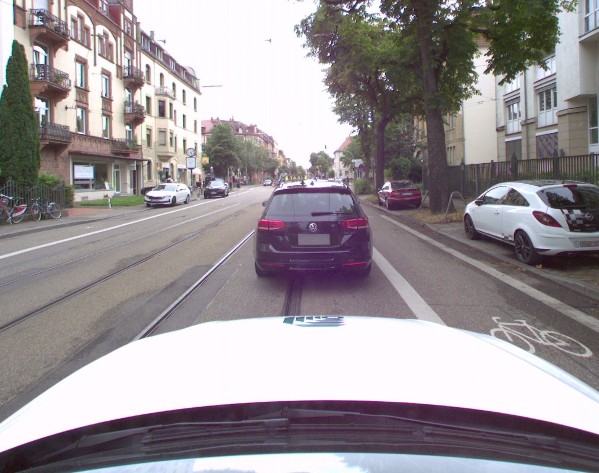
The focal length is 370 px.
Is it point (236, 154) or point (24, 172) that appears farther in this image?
point (236, 154)

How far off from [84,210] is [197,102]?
131 ft

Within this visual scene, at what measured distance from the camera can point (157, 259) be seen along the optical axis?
7331 millimetres

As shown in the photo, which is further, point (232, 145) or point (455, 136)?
point (232, 145)

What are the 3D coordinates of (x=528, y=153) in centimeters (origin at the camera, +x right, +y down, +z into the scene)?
(1524, -543, 2372)

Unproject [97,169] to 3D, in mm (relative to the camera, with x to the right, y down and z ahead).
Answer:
(-19043, -6281, 34831)

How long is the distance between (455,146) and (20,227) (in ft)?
117

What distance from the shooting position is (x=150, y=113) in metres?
39.2

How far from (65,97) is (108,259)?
2295 centimetres

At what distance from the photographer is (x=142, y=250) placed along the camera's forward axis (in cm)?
844

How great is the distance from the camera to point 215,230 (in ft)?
37.0

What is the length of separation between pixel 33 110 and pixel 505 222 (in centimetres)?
1827

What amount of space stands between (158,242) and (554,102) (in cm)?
2808

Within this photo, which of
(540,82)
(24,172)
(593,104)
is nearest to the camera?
(24,172)

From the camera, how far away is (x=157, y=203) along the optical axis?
75.9ft

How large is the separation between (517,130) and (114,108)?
3294 cm

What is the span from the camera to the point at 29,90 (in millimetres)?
15434

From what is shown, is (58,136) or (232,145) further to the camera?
(232,145)

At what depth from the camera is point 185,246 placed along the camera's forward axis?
8.74m

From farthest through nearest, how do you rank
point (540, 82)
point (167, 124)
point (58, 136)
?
point (167, 124) > point (58, 136) > point (540, 82)

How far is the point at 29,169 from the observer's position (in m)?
15.5

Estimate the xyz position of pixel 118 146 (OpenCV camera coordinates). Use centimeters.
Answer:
(-1633, -807, 3286)

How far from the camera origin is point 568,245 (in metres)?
6.17
